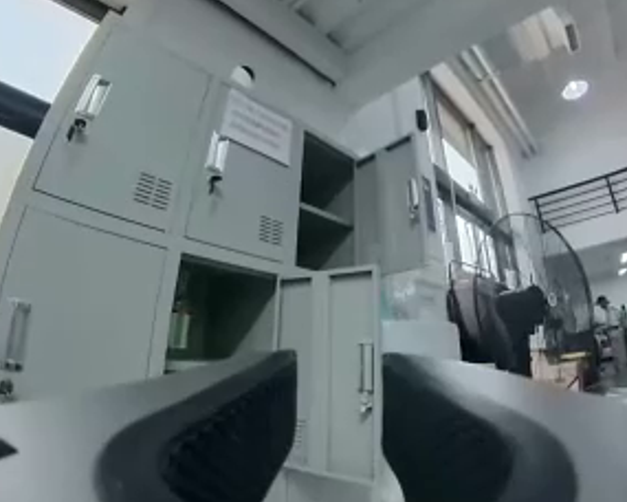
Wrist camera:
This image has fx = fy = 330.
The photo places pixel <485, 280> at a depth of 2.48 m.
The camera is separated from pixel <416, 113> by 2.67 m.
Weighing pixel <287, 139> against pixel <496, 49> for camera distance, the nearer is pixel <287, 139>.
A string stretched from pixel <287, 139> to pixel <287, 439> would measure 0.87 m.
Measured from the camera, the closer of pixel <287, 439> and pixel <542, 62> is pixel <287, 439>.
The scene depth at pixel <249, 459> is 0.09 m.
